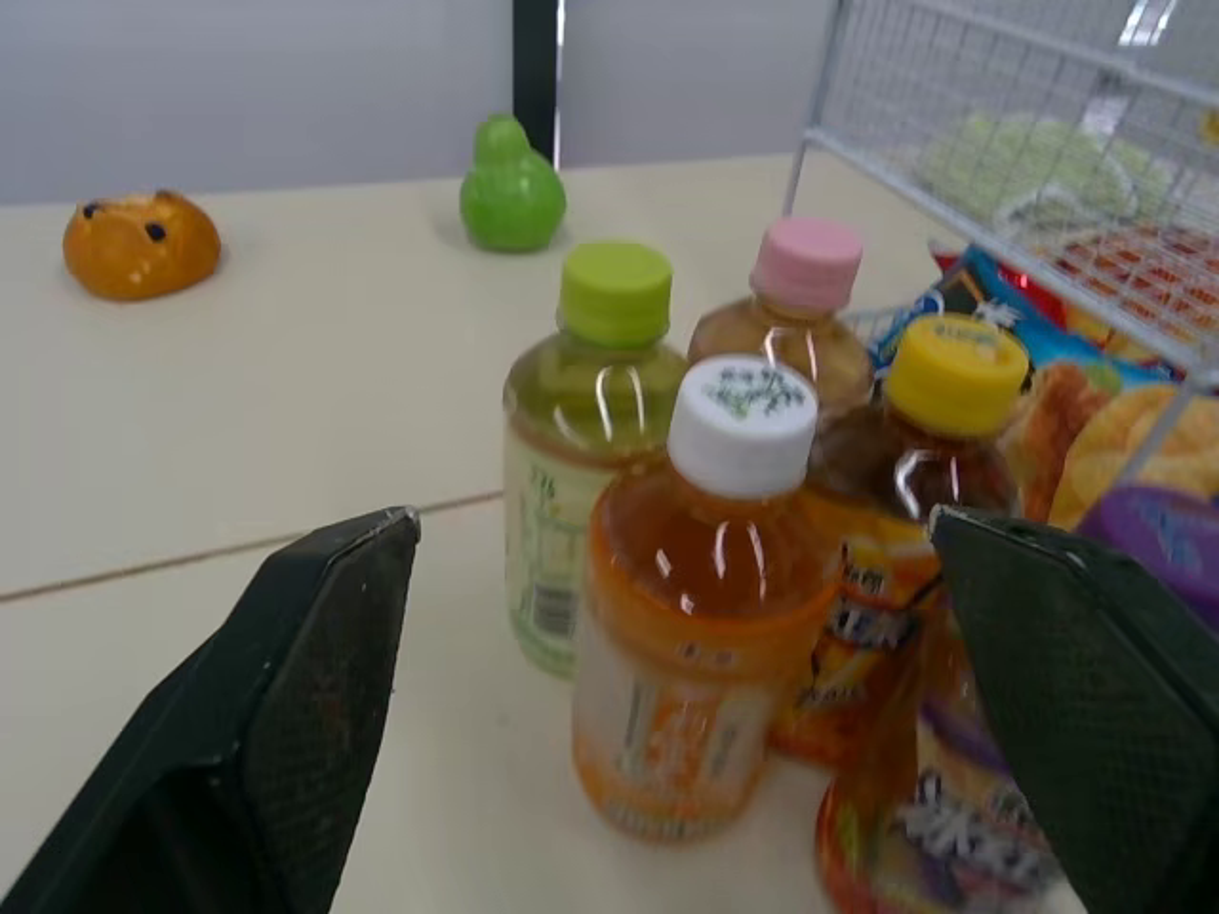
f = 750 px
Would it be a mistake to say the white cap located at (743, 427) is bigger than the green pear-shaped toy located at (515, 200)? yes
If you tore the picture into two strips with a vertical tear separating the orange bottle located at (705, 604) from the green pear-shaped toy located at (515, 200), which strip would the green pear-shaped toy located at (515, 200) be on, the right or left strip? left
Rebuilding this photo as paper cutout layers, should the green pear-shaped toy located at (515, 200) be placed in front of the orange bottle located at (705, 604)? no
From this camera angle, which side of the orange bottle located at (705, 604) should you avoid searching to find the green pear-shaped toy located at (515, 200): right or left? right
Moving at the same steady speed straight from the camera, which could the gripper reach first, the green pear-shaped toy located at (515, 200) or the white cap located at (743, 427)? the white cap
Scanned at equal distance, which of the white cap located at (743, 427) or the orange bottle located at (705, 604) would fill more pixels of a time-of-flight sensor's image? the orange bottle
